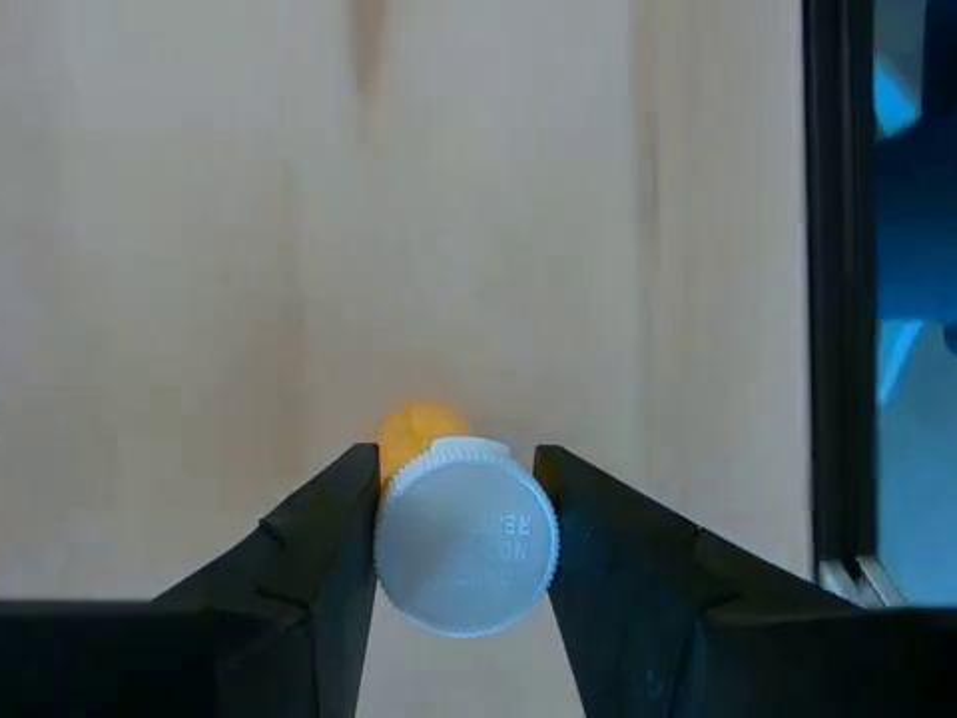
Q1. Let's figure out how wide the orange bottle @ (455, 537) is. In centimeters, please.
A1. 2.4 centimeters.

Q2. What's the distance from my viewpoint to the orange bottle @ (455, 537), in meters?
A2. 0.086 meters.

